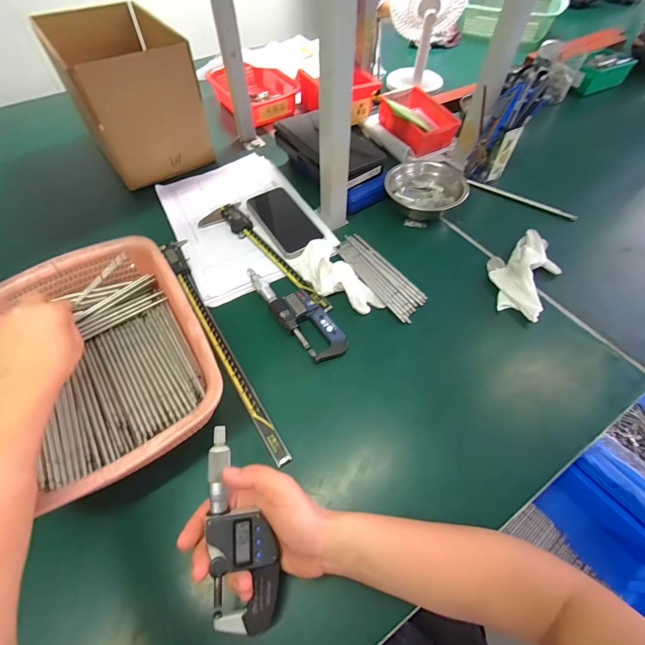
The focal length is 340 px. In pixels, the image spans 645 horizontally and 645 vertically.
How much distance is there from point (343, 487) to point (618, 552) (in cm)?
85.9

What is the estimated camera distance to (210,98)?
750 millimetres

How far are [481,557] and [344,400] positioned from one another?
0.642 ft

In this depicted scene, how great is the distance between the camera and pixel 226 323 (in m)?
0.464

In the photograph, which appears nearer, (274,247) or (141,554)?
(141,554)

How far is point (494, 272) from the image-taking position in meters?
0.480

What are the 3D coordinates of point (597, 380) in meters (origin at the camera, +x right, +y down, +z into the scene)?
(0.339, 0.071, 0.419)

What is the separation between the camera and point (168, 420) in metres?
0.371

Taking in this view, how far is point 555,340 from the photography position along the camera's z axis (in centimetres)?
44.1

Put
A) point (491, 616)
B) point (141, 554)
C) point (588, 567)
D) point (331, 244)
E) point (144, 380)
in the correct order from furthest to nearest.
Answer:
point (588, 567), point (331, 244), point (144, 380), point (141, 554), point (491, 616)

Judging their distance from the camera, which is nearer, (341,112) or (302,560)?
(302,560)

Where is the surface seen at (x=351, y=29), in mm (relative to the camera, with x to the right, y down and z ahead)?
(29, -297, 344)

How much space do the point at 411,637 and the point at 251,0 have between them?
1307 millimetres

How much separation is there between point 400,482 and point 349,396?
107 millimetres

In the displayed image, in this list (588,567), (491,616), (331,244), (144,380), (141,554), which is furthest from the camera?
(588,567)

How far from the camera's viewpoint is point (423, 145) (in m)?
0.635

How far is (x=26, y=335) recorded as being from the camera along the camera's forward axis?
314 millimetres

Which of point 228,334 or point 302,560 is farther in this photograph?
point 228,334

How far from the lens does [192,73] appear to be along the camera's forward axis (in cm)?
53.9

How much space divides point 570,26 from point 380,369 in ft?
4.505

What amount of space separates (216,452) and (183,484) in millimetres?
126

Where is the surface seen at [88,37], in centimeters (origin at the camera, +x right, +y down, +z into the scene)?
(-42.0, -51.2, 61.0)

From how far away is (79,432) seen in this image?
36.6cm
